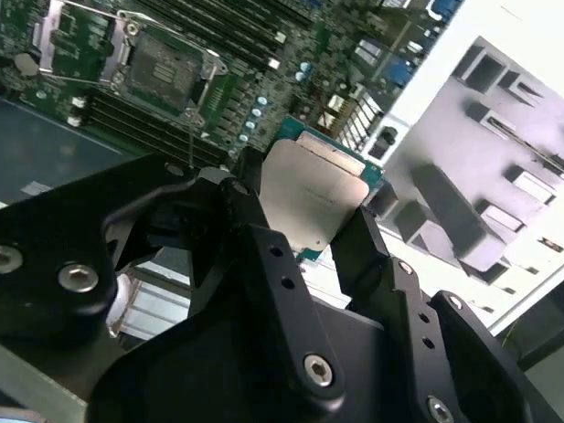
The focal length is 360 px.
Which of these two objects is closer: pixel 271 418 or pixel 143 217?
pixel 271 418

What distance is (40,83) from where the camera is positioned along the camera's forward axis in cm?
33.8

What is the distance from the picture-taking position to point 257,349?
7.1 centimetres

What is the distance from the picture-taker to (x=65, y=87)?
1.115 ft

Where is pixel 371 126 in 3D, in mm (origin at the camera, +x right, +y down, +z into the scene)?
(53, -51, 215)

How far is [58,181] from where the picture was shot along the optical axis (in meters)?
0.38

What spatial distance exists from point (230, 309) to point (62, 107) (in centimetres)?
36.1

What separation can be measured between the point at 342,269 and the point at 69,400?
0.347 feet

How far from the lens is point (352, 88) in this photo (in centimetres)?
32.8

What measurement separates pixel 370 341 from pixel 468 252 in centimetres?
22.5

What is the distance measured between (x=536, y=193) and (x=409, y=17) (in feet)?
0.93

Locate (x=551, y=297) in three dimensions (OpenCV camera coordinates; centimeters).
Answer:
(110.5, 35.2, 147.2)

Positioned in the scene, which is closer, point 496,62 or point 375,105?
point 375,105

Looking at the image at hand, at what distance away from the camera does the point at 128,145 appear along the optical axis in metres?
0.37

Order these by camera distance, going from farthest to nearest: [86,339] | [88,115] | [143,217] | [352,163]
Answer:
[88,115] → [352,163] → [143,217] → [86,339]

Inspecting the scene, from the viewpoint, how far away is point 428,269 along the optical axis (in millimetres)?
470

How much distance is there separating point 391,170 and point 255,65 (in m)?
0.18

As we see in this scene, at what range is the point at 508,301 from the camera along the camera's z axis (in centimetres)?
49.5

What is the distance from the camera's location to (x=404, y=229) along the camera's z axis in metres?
0.41

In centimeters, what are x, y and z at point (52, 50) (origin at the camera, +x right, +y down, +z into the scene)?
(-17.9, -12.5, 27.7)

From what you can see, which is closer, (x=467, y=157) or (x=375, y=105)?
(x=375, y=105)

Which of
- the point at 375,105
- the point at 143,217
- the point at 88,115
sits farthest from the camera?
the point at 88,115

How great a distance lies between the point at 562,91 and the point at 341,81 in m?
0.22
